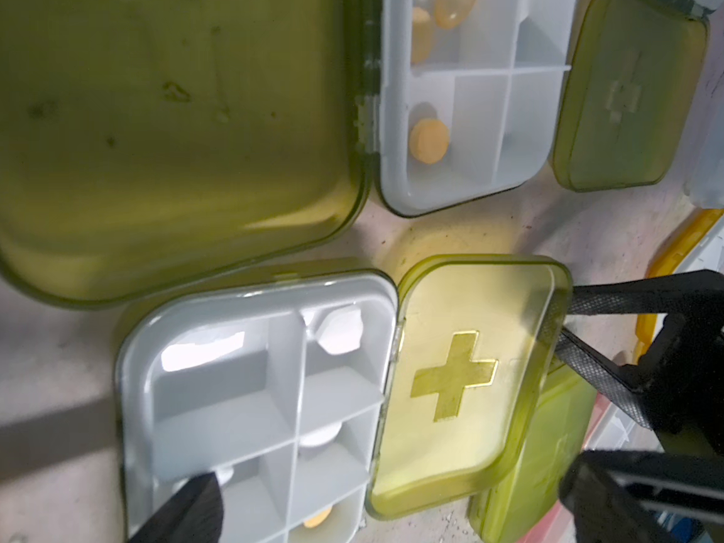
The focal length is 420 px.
(1) how far forward along the gripper's pointing direction is the opaque white plastic tray @ <229, 383> relative to the finger tips
Solution: 1.7 cm
(2) What left-right shift would put the TCP in line with the opaque white plastic tray @ <229, 383>?
Solution: 4.3 cm left
